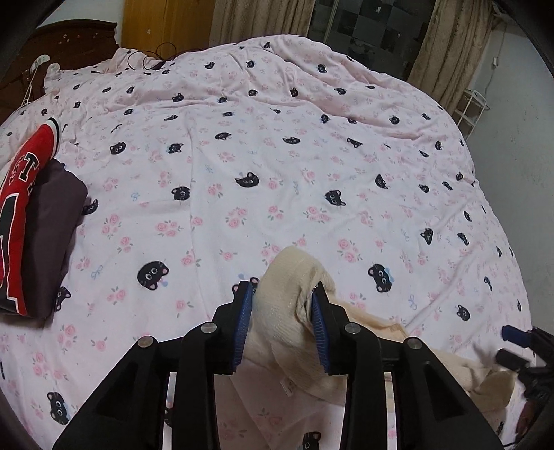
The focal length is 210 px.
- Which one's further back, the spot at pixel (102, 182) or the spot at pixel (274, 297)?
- The spot at pixel (102, 182) is further away.
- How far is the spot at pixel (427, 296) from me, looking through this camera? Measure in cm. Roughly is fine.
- I'd estimate 21 cm.
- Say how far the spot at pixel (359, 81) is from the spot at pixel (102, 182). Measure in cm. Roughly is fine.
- 72 cm
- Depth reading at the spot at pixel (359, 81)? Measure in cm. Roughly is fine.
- Around 51 cm.
